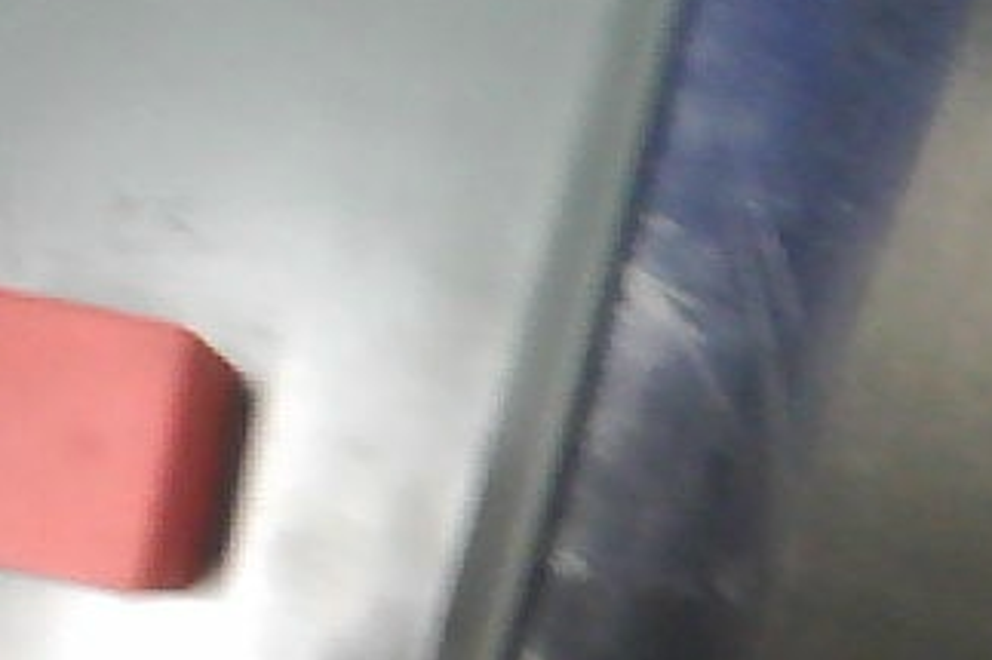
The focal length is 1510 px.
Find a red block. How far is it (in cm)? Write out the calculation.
Position in the image: (66, 434)
Edge pixels: (39, 572), (93, 307)
Size in the image = sqrt((93 - 39)^2 + (572 - 307)^2) = 270 px
Actual size ≈ 3.3 cm
Distance from the camera = focal length * actual size / size in the image = 1510 * 3.3 / 270 = 18.5 cm
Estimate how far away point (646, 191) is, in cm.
22.4
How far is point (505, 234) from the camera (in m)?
0.220
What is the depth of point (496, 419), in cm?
21.8
